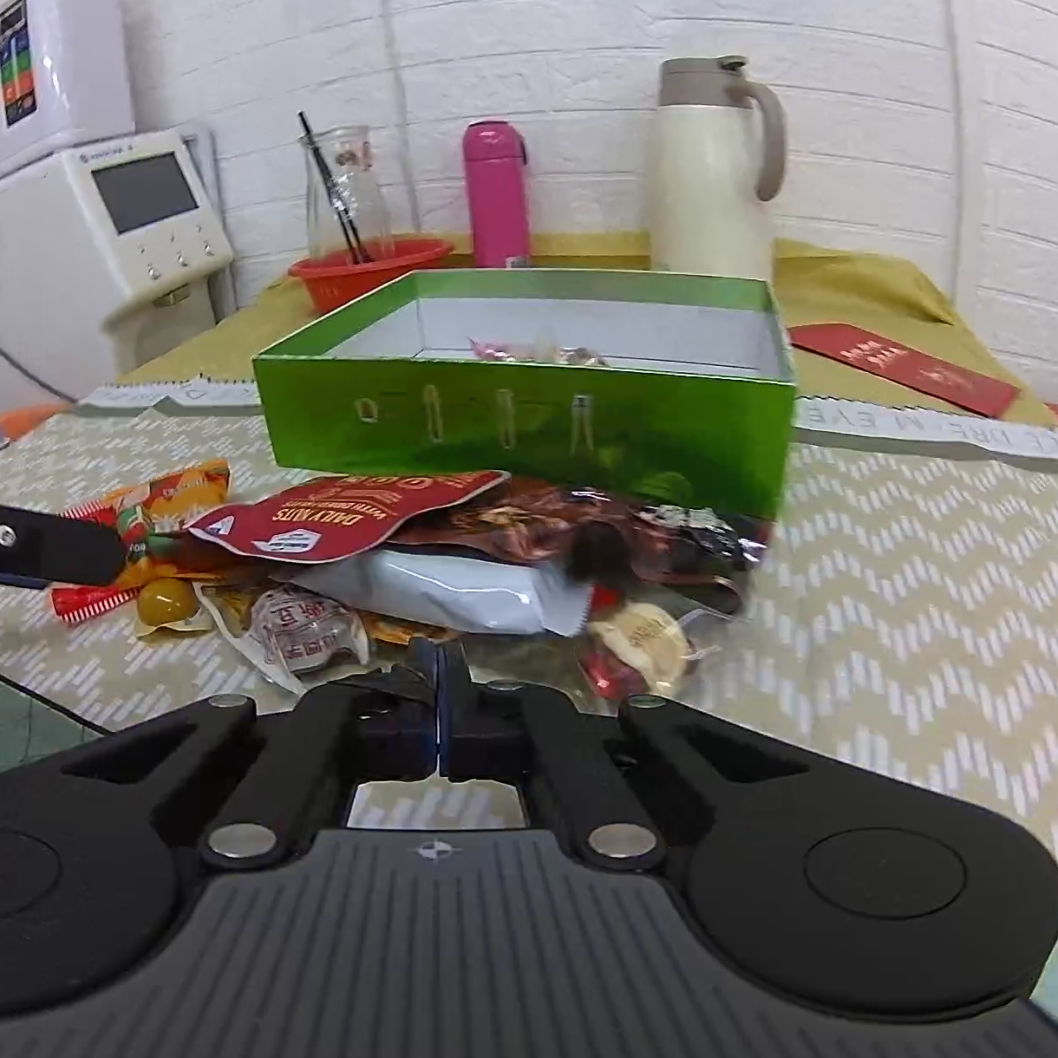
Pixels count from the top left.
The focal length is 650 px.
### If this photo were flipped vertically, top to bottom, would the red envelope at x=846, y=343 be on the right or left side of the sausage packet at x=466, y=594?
right

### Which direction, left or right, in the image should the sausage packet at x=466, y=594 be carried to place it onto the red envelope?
right

